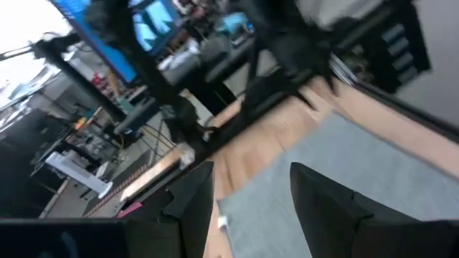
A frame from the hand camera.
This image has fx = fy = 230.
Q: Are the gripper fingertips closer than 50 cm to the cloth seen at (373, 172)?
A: yes
